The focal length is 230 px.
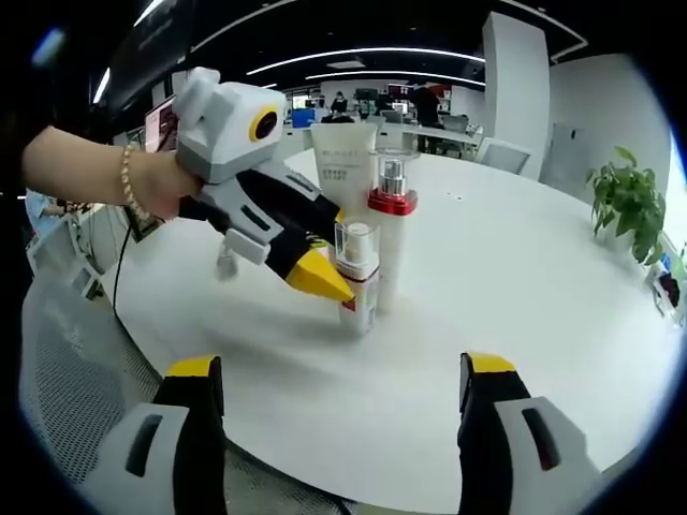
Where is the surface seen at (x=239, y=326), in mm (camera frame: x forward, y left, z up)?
(236, 116, -79)

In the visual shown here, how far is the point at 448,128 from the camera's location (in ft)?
10.20

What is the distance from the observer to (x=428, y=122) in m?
3.26

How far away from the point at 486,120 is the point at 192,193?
10.542ft

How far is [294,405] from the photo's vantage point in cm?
16.5

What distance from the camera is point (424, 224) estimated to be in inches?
15.79

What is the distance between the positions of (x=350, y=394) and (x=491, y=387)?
5.55 inches

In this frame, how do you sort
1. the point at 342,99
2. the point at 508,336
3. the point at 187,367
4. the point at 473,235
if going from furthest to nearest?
the point at 342,99, the point at 473,235, the point at 508,336, the point at 187,367

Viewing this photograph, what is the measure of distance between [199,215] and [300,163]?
2.471 ft

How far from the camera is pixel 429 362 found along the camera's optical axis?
0.19 metres

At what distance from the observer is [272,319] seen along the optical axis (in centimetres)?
24.5

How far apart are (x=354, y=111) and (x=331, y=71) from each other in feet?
4.63

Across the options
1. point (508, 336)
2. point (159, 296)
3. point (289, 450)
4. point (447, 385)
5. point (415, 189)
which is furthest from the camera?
point (415, 189)

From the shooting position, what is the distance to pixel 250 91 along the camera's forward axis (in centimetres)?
10.5

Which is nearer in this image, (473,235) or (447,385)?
(447,385)

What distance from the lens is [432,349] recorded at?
0.20m

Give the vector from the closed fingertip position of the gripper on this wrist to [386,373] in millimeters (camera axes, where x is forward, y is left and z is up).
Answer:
(59, -32, -52)

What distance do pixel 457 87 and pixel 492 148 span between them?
17.324 ft

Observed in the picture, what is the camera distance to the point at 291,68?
4.04 m

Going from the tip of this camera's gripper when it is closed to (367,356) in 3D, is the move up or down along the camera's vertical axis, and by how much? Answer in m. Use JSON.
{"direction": "down", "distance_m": 0.040}

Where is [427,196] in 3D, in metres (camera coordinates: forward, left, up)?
(0.510, -0.212, 0.149)

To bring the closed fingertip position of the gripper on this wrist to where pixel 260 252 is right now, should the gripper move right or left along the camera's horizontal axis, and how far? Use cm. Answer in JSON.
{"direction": "left", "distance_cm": 6.4}

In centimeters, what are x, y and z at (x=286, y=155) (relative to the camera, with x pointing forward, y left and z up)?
(260.3, 68.6, 130.2)

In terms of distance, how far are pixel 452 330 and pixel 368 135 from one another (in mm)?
212

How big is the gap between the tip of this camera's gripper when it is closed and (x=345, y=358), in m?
0.09

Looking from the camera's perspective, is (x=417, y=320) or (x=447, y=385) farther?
(x=417, y=320)

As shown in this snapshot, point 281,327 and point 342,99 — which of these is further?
point 342,99
